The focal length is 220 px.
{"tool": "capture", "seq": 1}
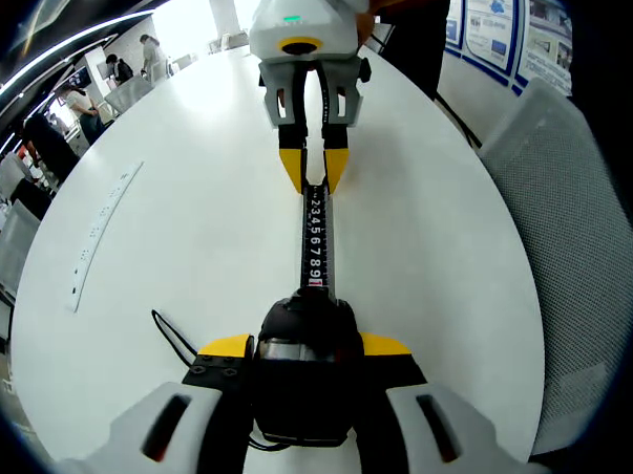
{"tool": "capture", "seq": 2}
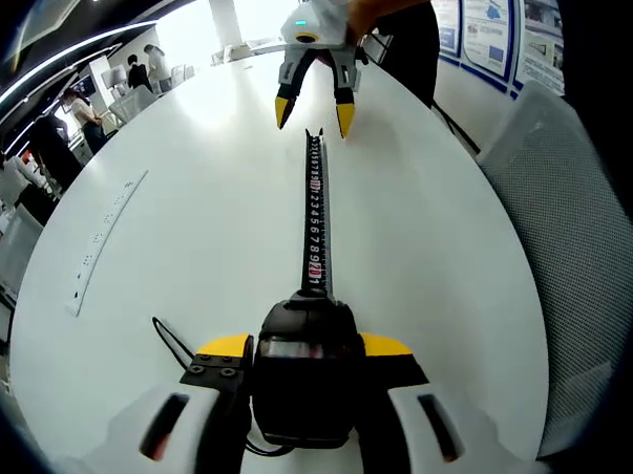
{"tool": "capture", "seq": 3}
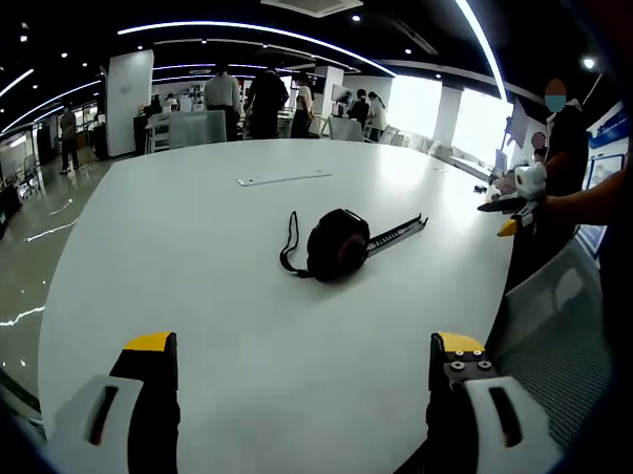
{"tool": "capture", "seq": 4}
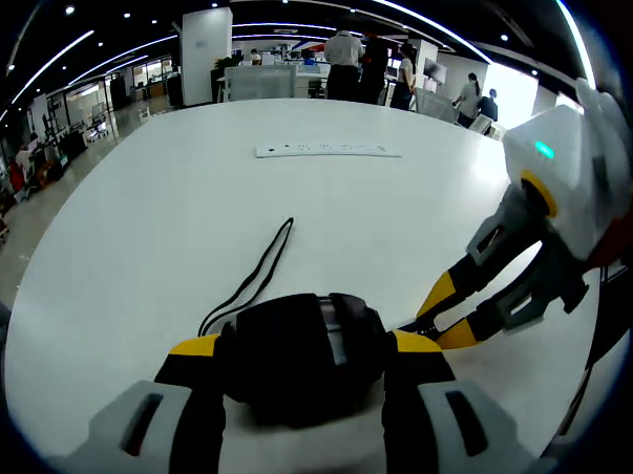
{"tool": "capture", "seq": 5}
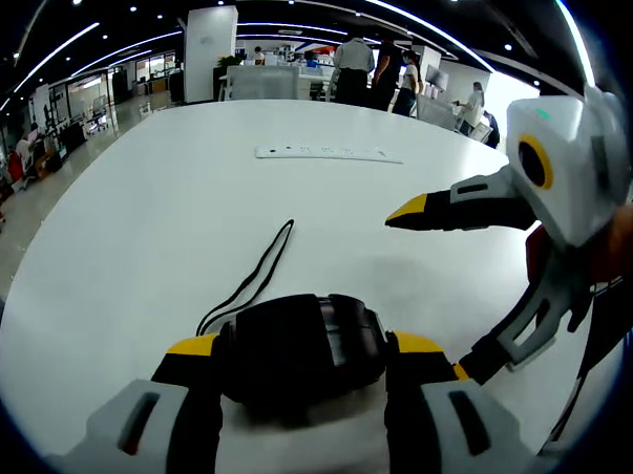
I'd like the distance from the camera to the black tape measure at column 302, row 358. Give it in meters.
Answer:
0.072
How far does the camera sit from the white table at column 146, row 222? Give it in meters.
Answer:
0.209
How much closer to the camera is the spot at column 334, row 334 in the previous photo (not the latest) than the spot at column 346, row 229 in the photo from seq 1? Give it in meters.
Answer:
0.118
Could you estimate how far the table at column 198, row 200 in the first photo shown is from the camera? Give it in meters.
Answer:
0.235
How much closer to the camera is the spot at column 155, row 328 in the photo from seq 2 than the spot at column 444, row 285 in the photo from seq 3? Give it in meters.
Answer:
0.146
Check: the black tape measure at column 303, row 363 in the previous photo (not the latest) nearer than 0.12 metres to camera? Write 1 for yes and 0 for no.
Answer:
1
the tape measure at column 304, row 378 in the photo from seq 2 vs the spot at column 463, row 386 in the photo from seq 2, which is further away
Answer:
spot at column 463, row 386 in the photo from seq 2
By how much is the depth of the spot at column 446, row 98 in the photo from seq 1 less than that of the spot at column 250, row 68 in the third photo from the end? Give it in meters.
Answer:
3.562
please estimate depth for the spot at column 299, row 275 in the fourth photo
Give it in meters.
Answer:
0.193
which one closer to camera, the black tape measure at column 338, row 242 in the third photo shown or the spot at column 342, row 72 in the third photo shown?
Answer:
black tape measure at column 338, row 242 in the third photo shown
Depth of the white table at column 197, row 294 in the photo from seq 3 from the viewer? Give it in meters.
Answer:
0.228
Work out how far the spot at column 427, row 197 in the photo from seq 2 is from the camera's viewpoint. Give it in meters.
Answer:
0.227
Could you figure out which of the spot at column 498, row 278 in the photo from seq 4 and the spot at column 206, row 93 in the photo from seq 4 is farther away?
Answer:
spot at column 206, row 93 in the photo from seq 4
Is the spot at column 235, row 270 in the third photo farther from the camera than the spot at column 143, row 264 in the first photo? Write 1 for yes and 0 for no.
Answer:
1
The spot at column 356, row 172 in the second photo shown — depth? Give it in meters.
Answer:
0.257
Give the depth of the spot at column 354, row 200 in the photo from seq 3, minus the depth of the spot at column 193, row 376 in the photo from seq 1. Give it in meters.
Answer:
0.455
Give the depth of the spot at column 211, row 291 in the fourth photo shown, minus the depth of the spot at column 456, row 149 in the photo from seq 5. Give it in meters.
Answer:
-0.503
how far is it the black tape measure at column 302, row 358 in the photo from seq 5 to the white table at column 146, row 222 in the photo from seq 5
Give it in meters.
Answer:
0.249
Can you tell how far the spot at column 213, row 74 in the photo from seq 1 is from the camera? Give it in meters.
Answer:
0.603
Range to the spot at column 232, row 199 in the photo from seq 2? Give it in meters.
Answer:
0.245
